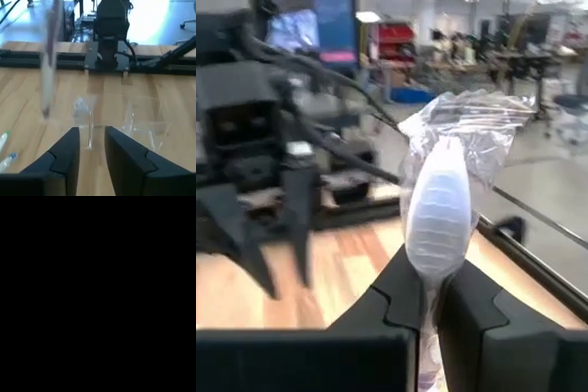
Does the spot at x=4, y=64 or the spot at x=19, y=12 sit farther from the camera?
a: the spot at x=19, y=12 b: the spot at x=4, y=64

a

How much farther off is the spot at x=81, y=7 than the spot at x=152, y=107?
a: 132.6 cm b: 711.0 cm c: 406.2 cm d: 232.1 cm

d

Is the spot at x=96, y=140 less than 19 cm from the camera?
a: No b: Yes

a

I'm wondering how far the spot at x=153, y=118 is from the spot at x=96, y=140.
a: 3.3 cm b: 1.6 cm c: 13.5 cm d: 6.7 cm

c

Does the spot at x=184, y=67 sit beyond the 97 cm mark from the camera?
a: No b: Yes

a

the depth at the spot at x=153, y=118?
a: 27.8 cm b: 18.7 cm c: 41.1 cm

c

